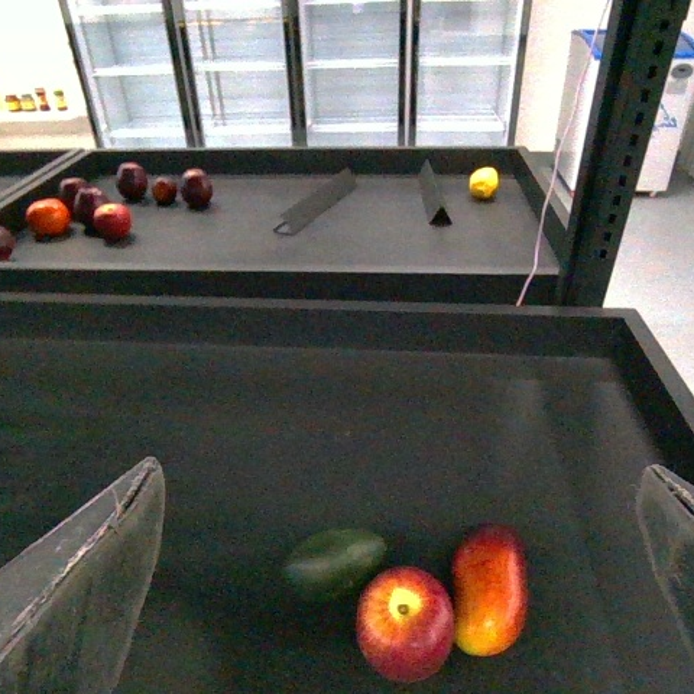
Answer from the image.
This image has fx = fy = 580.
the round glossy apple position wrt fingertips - right 3.0 centimetres / down 33.0 centimetres / forward 20.0 centimetres
